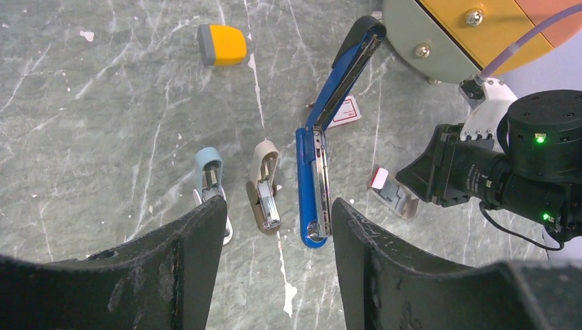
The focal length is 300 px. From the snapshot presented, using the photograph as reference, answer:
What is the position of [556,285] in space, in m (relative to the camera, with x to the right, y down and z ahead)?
(0.029, 0.013, 0.032)

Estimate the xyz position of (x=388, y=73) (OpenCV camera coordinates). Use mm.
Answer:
(164, -155, 493)

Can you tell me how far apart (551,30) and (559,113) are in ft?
0.740

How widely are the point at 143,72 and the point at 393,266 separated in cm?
33.7

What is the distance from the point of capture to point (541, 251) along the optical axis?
0.605m

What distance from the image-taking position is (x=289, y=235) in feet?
1.189

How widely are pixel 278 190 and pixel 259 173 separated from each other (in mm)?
59

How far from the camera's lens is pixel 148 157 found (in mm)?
307

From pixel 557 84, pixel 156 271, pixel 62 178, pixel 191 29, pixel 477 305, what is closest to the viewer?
pixel 477 305

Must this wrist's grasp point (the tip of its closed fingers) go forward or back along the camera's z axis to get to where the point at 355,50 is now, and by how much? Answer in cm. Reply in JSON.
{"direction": "forward", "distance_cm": 14.4}

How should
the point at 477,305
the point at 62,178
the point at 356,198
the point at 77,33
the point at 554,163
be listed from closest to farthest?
the point at 477,305 < the point at 554,163 < the point at 62,178 < the point at 77,33 < the point at 356,198

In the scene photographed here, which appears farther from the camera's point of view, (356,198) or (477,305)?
(356,198)

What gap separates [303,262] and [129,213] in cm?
20.3

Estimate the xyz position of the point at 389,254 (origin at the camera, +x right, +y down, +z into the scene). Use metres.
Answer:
(0.026, 0.023, 0.079)

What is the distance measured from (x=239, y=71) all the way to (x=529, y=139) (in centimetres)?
30.8

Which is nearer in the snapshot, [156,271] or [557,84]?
[156,271]

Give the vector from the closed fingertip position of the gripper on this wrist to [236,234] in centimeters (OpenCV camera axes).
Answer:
(-5.4, 5.8, 18.4)

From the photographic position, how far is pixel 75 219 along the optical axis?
27.0 cm

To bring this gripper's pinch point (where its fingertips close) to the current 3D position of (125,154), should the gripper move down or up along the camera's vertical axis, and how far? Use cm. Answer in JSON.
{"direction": "up", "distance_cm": 3.0}

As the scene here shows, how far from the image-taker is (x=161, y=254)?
7.7 cm

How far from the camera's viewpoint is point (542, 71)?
639 millimetres

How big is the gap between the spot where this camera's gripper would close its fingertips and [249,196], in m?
0.198

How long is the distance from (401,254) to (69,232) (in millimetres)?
300

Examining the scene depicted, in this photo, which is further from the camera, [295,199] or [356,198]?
[356,198]

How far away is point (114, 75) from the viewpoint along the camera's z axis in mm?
306

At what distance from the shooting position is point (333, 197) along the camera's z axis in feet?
1.315

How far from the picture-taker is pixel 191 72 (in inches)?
13.54
